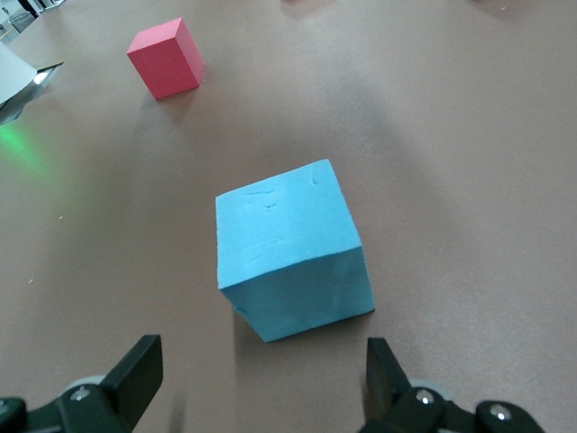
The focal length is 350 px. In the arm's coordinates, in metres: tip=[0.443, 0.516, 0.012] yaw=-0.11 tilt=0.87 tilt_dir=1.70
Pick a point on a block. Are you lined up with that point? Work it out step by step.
Block: at (293, 275)
Going straight down, the gripper lands at: (282, 361)
Offset right in the picture ≈ 0.020 m
Offset up in the picture ≈ 0.017 m
Picture right, in the arm's axes = (cos(yaw), sin(yaw)) = (cos(-0.11), sin(-0.11)) = (0.994, -0.110)
Picture up, in the arm's axes = (-sin(yaw), cos(yaw)) = (0.110, 0.994)
Move = offset right × picture right + offset up × picture up = 0.020 × (0.994, -0.110) + 0.017 × (0.110, 0.994) = (0.022, 0.015) m
Target = tip + move = (0.443, 0.516) + (0.022, 0.015) = (0.465, 0.531) m
Length of the move = √(0.022² + 0.015²) = 0.027 m
Lined up (within 0.02 m)? 0.027 ≥ 0.02, so no
